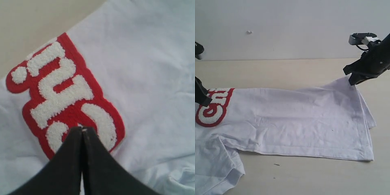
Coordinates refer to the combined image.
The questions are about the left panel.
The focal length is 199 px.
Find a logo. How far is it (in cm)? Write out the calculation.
Location: (61, 98)
Edges: (30, 129), (99, 84)
Size in pixels = √((99 - 30)² + (129 - 84)²) = 82 px
True size ≈ 8.7 cm
Depth = focal length · true size / size in pixels = 199 · 8.7 / 82 = 21.1 cm
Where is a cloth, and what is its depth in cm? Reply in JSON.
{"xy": [155, 81], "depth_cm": 20.3}
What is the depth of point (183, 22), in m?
0.208
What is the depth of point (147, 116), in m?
0.202
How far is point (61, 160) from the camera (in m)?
0.080
